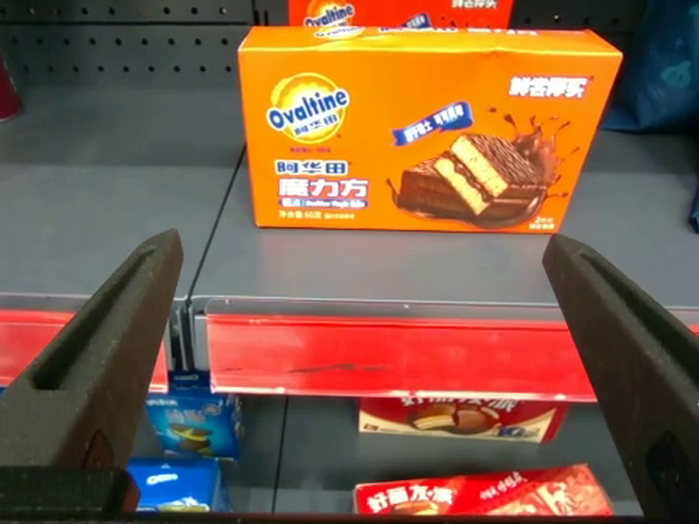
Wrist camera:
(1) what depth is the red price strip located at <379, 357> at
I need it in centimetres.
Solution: 24.3 cm from the camera.
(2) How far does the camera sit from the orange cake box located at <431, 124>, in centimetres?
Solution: I'd estimate 23.9 cm.
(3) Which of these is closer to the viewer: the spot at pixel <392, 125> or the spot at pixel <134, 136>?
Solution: The spot at pixel <392, 125>, I think.
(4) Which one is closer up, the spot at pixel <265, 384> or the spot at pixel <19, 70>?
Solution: Closer: the spot at pixel <265, 384>
